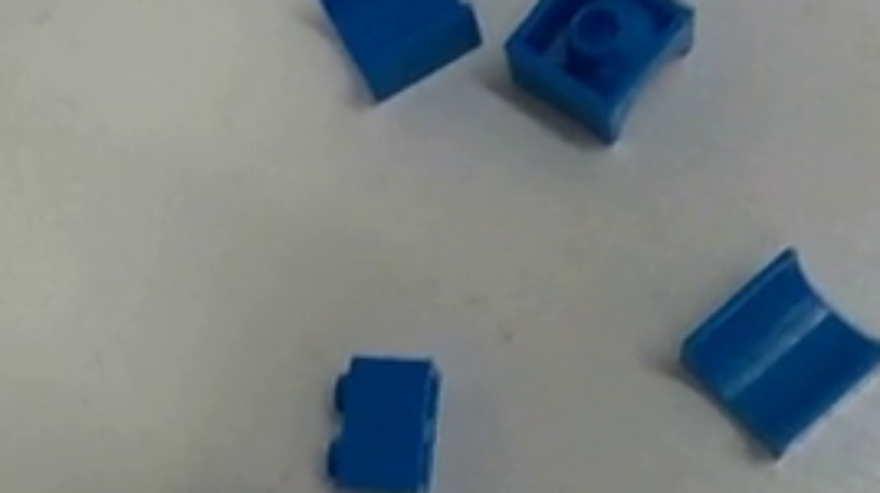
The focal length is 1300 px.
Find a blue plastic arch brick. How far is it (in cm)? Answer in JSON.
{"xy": [776, 356], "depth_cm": 14.1}
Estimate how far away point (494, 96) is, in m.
0.16
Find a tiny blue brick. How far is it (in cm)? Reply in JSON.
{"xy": [602, 27], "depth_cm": 15.3}
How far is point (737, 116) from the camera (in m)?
0.15
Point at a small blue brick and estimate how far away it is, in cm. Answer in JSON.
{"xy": [382, 451], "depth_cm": 15.2}
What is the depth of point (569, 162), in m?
0.16
